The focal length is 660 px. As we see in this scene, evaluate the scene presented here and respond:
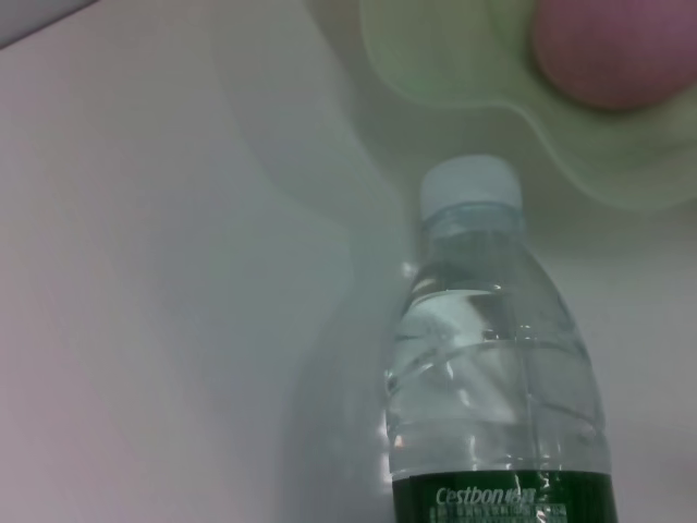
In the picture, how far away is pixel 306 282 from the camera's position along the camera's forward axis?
239 mm

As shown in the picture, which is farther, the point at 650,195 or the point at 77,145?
the point at 77,145

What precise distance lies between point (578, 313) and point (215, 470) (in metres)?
0.134

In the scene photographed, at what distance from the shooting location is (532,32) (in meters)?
0.254

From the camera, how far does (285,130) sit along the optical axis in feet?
0.841

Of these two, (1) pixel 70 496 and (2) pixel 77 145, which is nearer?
(1) pixel 70 496

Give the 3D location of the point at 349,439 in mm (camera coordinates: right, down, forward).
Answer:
(3, 59, 222)

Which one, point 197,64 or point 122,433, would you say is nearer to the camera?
point 122,433

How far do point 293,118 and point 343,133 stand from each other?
2.1cm

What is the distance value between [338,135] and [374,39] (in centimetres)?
4.3

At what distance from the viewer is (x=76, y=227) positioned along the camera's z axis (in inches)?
9.86

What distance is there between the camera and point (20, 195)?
0.256 metres

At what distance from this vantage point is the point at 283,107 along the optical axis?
259 mm

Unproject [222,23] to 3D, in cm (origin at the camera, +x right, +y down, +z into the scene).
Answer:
(-4.8, -9.8, 27.2)

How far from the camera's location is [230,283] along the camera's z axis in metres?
0.240

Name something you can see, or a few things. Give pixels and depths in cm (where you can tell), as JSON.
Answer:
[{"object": "pink peach", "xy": [615, 49], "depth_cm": 22.2}, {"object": "bottle", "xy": [490, 381]}]

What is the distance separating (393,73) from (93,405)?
165 mm

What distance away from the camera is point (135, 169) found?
0.256m
